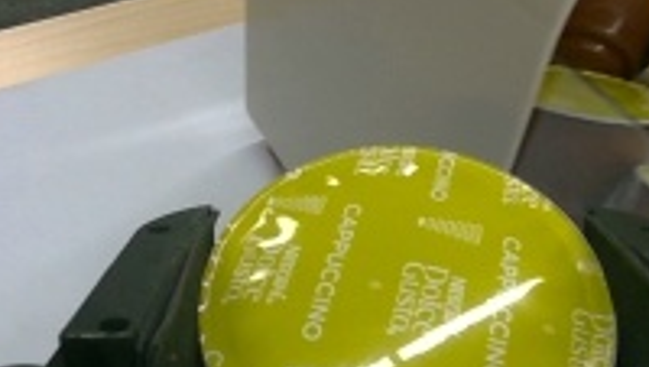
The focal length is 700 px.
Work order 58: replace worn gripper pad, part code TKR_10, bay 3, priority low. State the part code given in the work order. The part code is TKR_10.
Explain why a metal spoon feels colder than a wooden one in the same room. Metal conducts heat away from your hand faster than wood does.
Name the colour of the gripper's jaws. black or dark grey
Depth reading at the yellow-green capsule at (400,326) (mm)? Number only. 76
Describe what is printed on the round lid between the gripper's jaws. repeated white brand lettering
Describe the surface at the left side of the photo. a white surface with a wooden strip behind
how much deeper in the frame is the point at (157,30) than the point at (4,319)
Use mm. Number only. 149
What's the range from the camera to the point at (98,108) (mm)? Number only. 367
